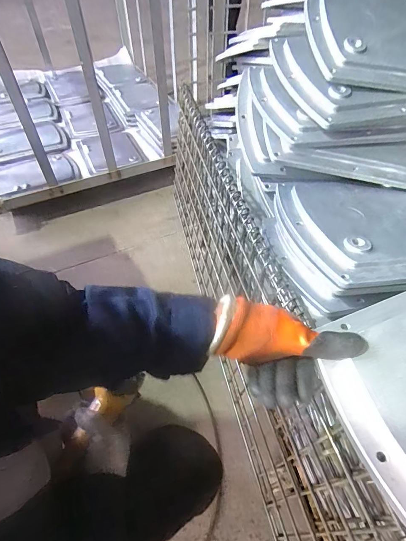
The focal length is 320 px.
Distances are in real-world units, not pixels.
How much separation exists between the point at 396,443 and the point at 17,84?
100.80 inches

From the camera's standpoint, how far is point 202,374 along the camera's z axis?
0.965 meters

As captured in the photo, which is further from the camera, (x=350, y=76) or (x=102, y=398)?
(x=350, y=76)

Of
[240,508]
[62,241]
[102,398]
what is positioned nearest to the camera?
[102,398]

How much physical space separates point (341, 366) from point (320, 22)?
22.28 inches

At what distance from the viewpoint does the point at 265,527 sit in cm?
71.0

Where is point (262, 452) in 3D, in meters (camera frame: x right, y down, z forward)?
(0.120, 0.369, 0.604)

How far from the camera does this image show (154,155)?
1618mm

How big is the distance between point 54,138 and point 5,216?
0.488 m

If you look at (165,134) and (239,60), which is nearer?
(239,60)

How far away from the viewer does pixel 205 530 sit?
0.692 meters

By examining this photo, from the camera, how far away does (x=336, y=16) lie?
0.567 metres

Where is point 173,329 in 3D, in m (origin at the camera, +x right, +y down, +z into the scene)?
(-0.031, 0.064, 0.326)

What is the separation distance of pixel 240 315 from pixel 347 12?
0.572 m

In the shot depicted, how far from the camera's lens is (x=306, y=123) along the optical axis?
1.859ft

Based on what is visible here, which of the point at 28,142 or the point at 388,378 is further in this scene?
the point at 28,142

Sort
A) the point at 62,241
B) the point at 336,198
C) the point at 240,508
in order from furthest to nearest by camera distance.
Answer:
the point at 62,241
the point at 240,508
the point at 336,198

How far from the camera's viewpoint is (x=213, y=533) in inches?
27.28

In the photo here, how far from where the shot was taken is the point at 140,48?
80.53 inches

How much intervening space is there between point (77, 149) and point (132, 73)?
72.3 cm

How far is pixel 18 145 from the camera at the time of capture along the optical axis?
1.596 m

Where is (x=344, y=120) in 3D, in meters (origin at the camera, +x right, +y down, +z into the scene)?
(0.233, -0.240, 0.547)

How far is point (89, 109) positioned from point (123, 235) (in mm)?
856
